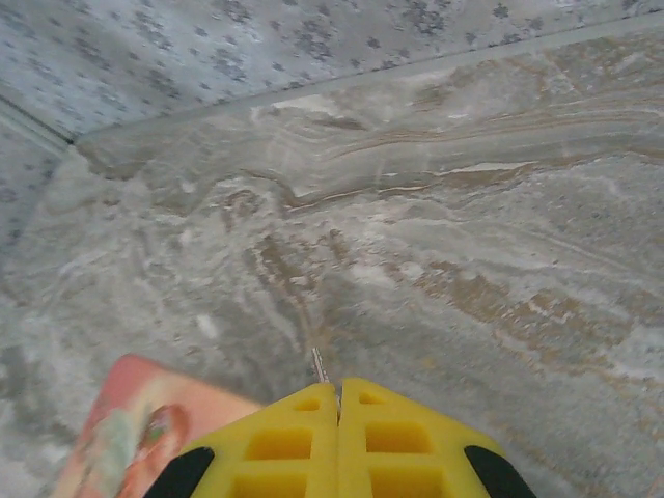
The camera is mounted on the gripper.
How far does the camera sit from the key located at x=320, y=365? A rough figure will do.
Close to 11in.
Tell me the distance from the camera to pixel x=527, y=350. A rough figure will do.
That's 9in.
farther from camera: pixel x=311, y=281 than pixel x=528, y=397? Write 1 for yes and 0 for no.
1
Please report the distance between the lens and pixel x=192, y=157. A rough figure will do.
The depth is 19in.
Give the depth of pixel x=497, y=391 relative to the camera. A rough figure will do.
Somewhere near 9in.
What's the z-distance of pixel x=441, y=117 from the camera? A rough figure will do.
Maybe 13in.
